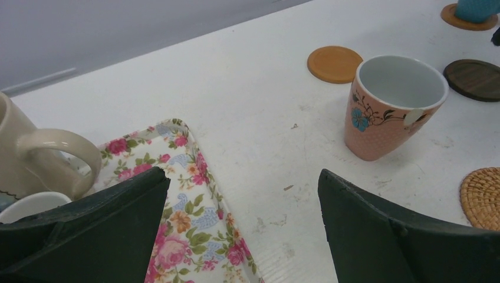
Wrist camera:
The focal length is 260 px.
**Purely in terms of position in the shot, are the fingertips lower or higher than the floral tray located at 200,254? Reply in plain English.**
In the shot, the fingertips appear higher than the floral tray located at 200,254.

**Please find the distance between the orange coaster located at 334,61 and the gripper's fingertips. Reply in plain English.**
Distance from the fingertips to the orange coaster located at 334,61: 337 mm.

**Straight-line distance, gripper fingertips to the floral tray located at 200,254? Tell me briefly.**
Distance from the fingertips to the floral tray: 144 mm.

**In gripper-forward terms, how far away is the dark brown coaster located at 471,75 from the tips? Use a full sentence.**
In the pointing direction, the distance still to close between the jaws and the dark brown coaster located at 471,75 is 242 mm.

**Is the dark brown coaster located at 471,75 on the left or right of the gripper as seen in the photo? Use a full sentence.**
Relative to the gripper, the dark brown coaster located at 471,75 is on the right.

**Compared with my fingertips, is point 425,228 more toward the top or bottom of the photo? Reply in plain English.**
Point 425,228 is closer to the bottom edge than the fingertips.

